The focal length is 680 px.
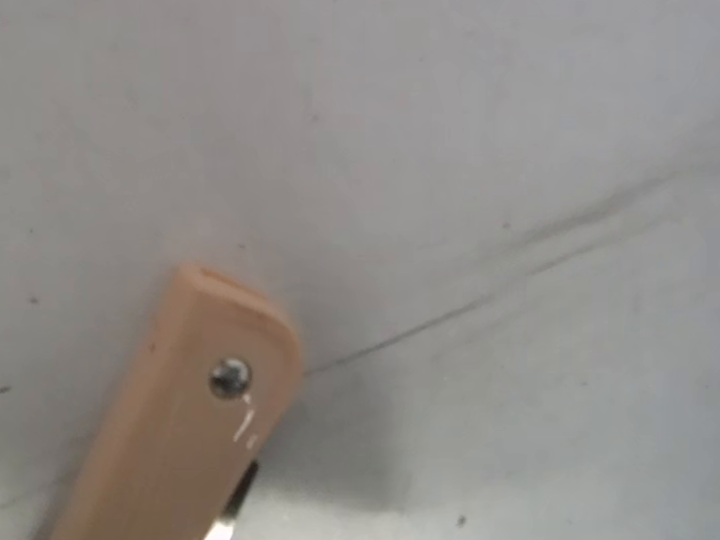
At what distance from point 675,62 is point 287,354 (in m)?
0.067

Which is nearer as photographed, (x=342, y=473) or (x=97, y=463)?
(x=97, y=463)

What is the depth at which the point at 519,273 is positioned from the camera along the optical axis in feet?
0.361

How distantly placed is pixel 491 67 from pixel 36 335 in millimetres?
71

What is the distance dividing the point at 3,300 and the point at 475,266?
67mm

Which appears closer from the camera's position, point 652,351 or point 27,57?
point 27,57

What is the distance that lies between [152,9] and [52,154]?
2.2 cm

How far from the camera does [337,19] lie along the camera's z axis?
0.296 feet

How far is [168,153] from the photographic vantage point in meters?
0.086

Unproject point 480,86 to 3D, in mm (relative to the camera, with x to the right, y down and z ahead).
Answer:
(15, -24, 100)

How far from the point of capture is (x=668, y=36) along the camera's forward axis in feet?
0.356

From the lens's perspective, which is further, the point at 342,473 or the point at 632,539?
the point at 632,539

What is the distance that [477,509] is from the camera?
119 mm

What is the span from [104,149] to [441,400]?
0.200 feet

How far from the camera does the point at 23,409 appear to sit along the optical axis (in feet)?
0.283

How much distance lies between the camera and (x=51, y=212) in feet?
0.268

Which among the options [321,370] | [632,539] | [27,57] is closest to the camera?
[27,57]

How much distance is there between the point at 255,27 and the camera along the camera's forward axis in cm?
8.6

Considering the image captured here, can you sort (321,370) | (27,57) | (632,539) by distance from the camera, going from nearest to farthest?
(27,57) → (321,370) → (632,539)

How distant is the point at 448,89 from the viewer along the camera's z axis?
0.098 m

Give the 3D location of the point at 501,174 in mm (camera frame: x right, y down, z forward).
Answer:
(18, -13, 105)

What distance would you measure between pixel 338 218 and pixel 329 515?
4.3 centimetres

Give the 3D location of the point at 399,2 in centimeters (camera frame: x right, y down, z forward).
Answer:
(0.5, -3.3, 9.3)
